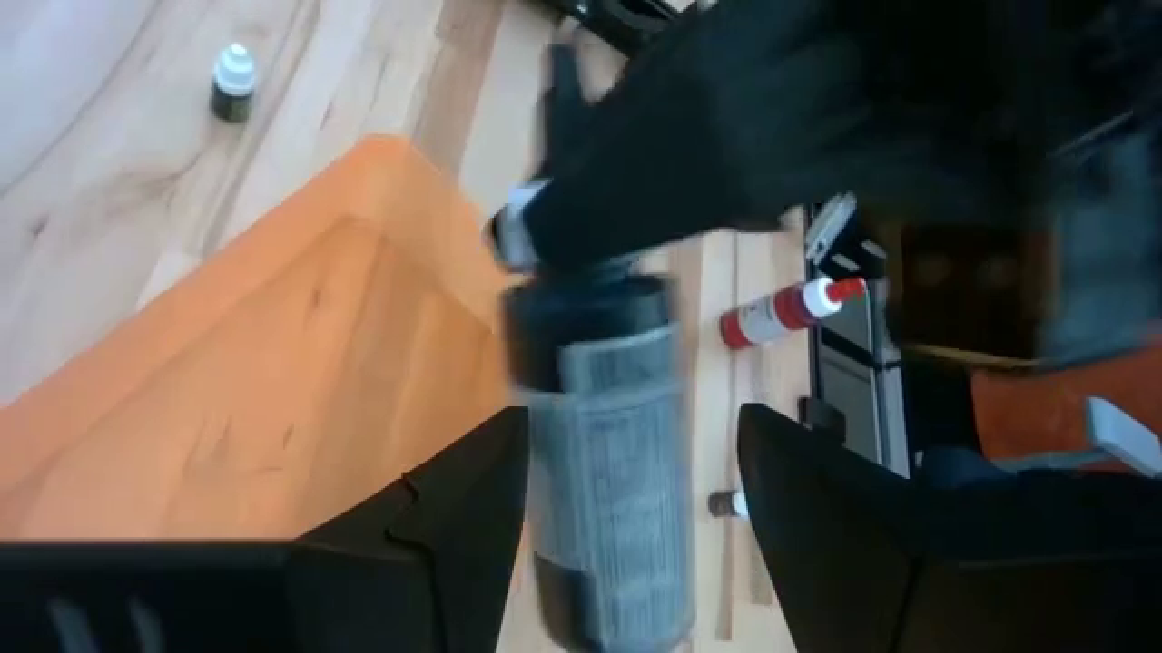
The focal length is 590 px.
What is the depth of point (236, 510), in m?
0.273
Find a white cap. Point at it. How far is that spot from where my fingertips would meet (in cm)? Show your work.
Where the fingertips would meet: at (639, 435), depth ≈ 11.0 cm
White cap: at (236, 62), depth ≈ 29.4 cm
Ahead = object depth - fingertip depth = 29.4 - 11.0 = 18.4 cm
Right of the fingertips ≈ -18.6 cm
Down from the fingertips ≈ -15.6 cm
Straight-line distance = √(ahead² + right² + down²) = √(18.4² + (-18.6)² + (-15.6)²) = 30.5 cm
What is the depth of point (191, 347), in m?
0.282
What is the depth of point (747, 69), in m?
0.094
